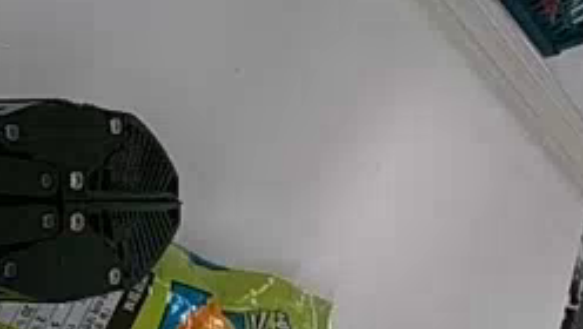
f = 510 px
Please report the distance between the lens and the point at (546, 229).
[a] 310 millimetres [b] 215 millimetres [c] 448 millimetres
c
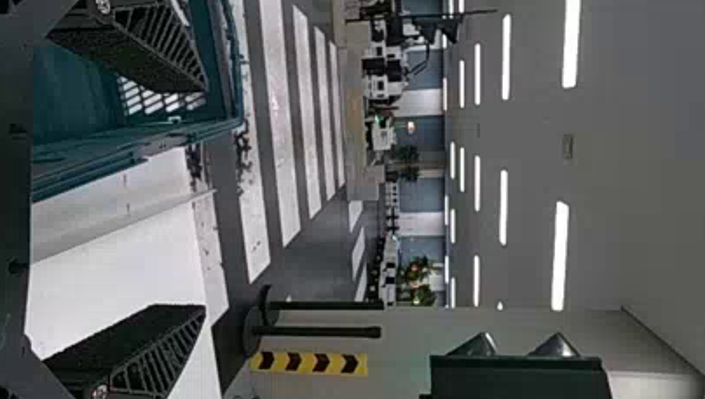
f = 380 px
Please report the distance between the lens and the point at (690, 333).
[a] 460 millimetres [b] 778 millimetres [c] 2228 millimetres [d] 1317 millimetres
c
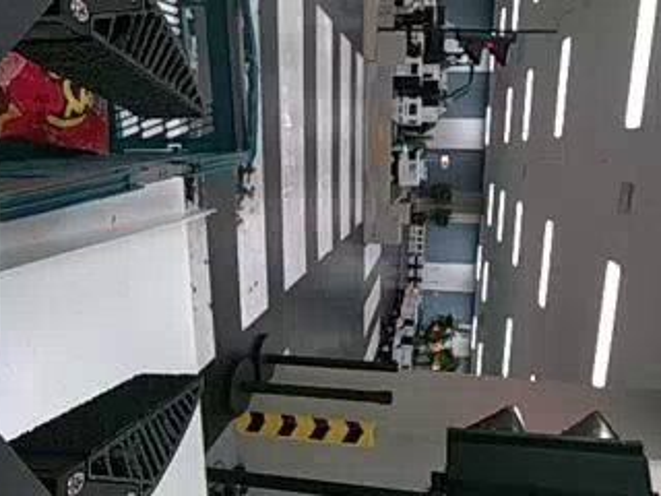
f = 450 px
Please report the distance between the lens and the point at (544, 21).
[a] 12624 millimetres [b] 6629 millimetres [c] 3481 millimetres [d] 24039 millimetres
b
